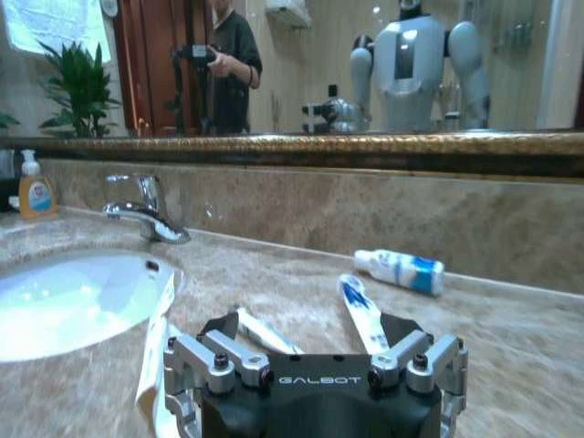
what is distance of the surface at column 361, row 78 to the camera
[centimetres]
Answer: 135.9 cm.
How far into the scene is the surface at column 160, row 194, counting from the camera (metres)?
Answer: 0.691 m.
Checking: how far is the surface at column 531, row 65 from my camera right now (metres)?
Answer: 2.101 m.
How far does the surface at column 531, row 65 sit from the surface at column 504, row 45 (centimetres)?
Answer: 21.3 cm.
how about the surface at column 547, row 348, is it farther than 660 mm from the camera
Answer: No.
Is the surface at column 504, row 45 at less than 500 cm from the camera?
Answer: Yes.
